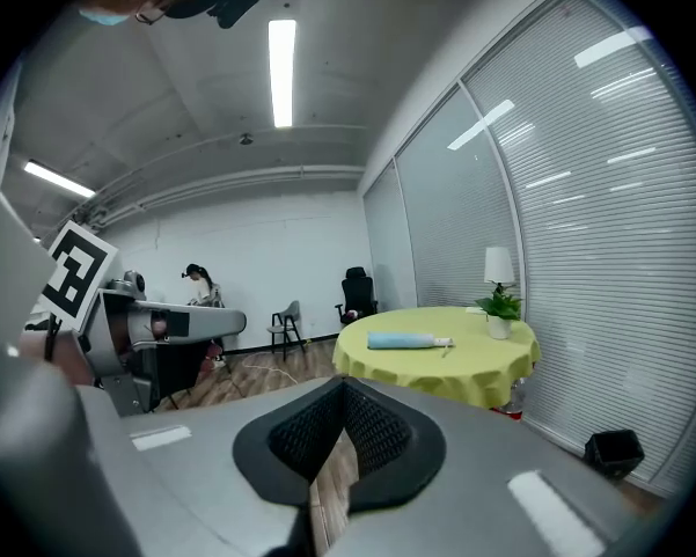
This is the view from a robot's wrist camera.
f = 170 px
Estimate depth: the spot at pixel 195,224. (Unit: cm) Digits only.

244

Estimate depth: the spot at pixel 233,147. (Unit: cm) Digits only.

214

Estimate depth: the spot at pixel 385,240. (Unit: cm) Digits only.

237

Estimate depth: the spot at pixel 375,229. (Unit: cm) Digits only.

259

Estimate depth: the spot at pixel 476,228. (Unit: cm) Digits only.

104

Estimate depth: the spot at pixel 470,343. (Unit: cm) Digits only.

58

